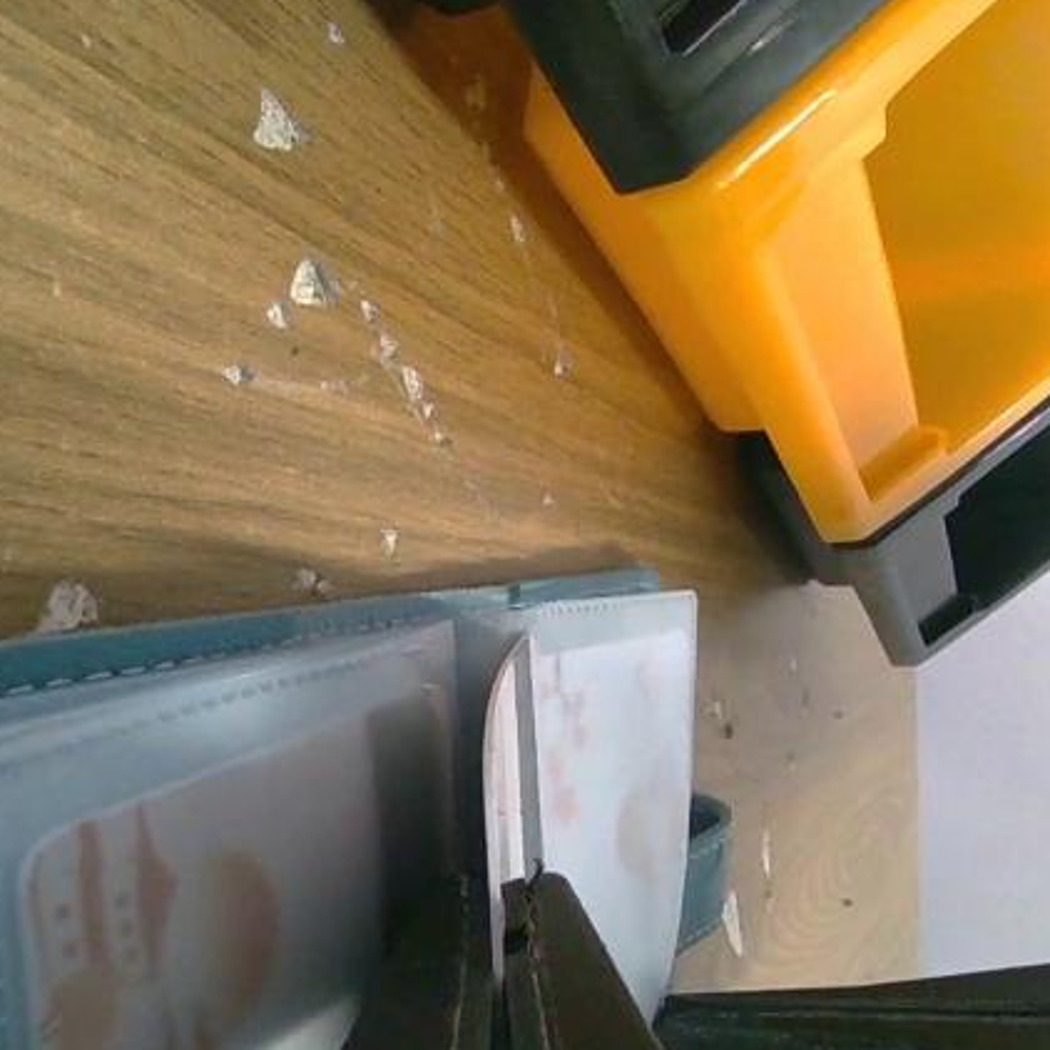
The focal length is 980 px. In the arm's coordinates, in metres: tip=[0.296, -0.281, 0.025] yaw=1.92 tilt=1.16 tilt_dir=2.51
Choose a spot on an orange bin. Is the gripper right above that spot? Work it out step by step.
Orange bin: at (874, 257)
Spot straight below the gripper: (358, 921)
Error right in the picture ≈ 0.059 m
Error up in the picture ≈ 0.086 m
Picture right, in the arm's axes = (cos(yaw), sin(yaw)) = (cos(1.92), sin(1.92)) = (-0.342, 0.940)
Picture up, in the arm's axes = (-sin(yaw), cos(yaw)) = (-0.940, -0.342)
Move = error right · picture right + error up · picture up = 0.059 · (-0.342, 0.940) + 0.086 · (-0.940, -0.342) = (-0.101, 0.026) m
Target = tip + move = (0.296, -0.281) + (-0.101, 0.026) = (0.195, -0.255) m
Length of the move = √((-0.101)² + 0.026²) = 0.104 m
Lined up (within 0.02 m)? 0.104 ≥ 0.02, so no
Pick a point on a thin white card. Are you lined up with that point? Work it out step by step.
Thin white card: at (501, 755)
Spot straight below the gripper: (358, 921)
Error right in the picture ≈ 0.011 m
Error up in the picture ≈ 0.017 m
Picture right, in the arm's axes = (cos(yaw), sin(yaw)) = (cos(1.92), sin(1.92)) = (-0.342, 0.940)
Picture up, in the arm's axes = (-sin(yaw), cos(yaw)) = (-0.940, -0.342)
Move = error right · picture right + error up · picture up = 0.011 · (-0.342, 0.940) + 0.017 · (-0.940, -0.342) = (-0.020, 0.005) m
Target = tip + move = (0.296, -0.281) + (-0.020, 0.005) = (0.276, -0.276) m
Length of the move = √((-0.020)² + 0.005²) = 0.021 m
Lined up (within 0.02 m)? 0.021 ≥ 0.02, so no
